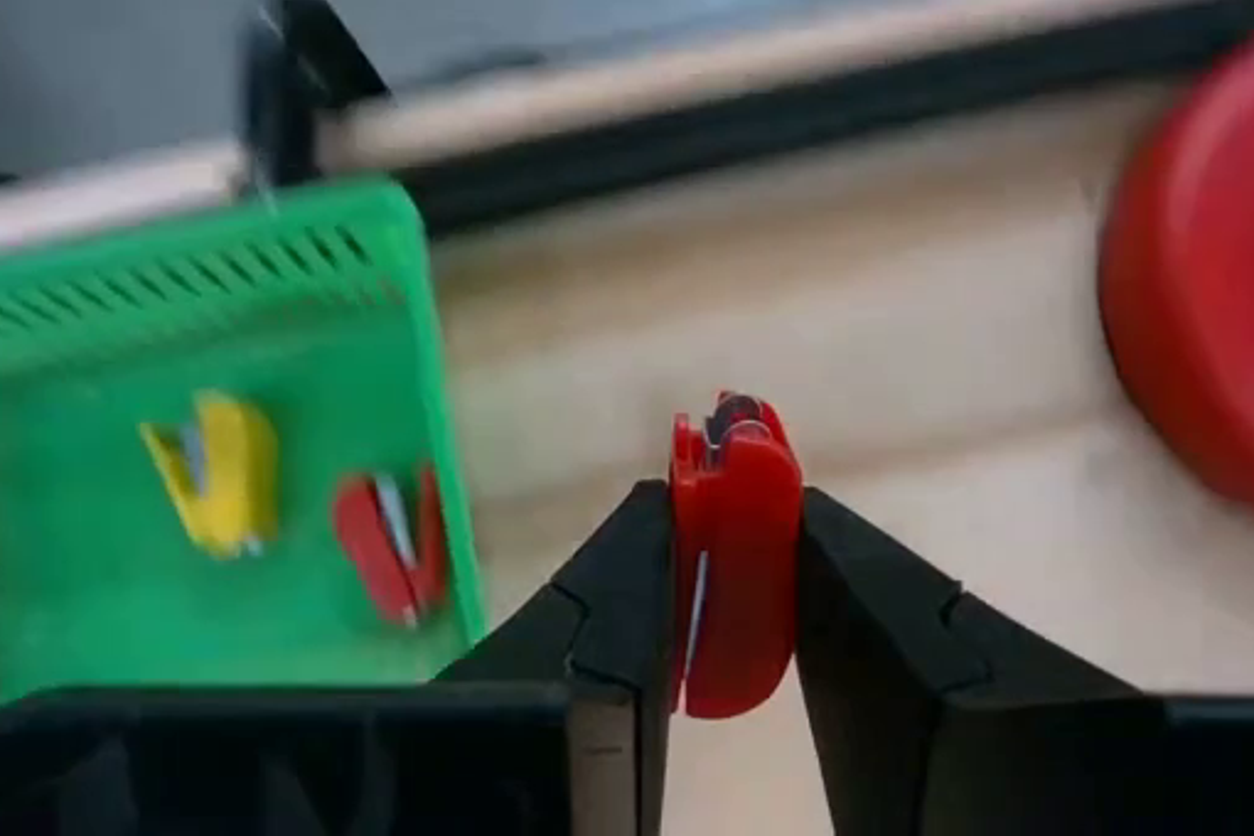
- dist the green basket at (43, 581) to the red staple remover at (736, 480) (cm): 22
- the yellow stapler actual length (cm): 4
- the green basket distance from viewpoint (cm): 22
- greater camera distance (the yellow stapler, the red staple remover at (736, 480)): yellow stapler
